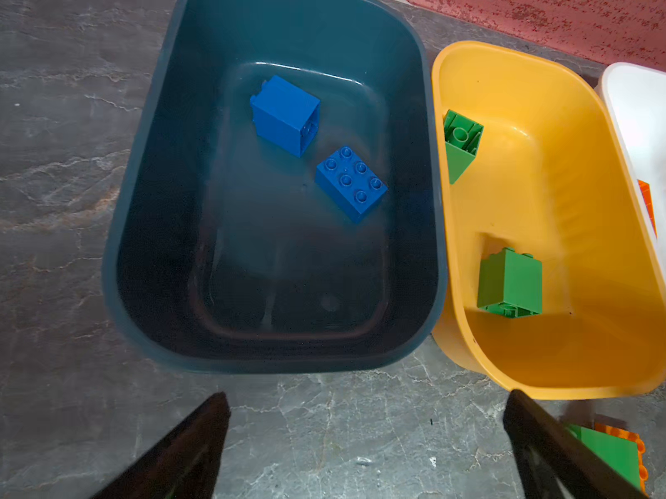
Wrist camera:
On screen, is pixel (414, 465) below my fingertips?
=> yes
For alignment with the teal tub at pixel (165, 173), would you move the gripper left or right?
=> left
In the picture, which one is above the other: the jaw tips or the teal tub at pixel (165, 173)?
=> the teal tub at pixel (165, 173)
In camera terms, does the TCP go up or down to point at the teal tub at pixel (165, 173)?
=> up
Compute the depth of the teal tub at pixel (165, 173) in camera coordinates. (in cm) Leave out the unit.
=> 15.7
